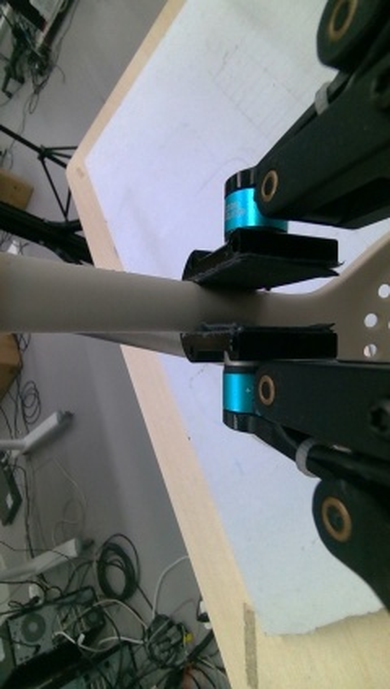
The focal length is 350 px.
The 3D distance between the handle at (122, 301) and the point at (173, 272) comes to 391mm.
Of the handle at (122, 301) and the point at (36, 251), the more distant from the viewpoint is the point at (36, 251).
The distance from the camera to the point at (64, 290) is 82mm.
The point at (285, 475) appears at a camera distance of 320mm.
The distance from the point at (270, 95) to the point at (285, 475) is 423mm.
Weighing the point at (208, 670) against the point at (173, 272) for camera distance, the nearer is the point at (173, 272).
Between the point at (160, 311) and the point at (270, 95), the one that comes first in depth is the point at (160, 311).
